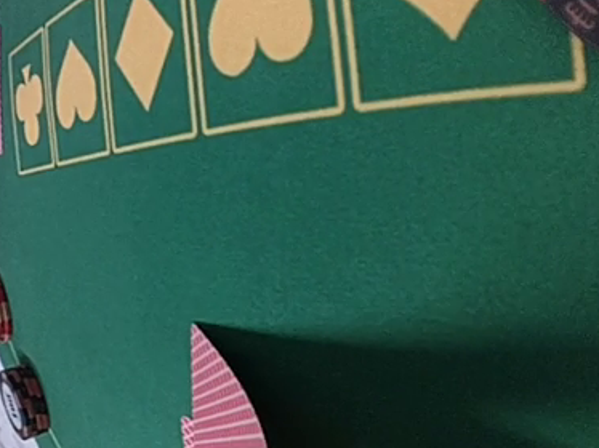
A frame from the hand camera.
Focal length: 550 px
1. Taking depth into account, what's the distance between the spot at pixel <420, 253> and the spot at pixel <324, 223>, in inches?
0.9 inches
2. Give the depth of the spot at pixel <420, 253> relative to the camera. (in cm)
9.6 centimeters
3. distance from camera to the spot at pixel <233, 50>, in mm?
121 millimeters
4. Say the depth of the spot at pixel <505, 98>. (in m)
0.082 meters
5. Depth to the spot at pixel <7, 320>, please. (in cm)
26.4 centimeters
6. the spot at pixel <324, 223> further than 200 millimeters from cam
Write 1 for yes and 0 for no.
0
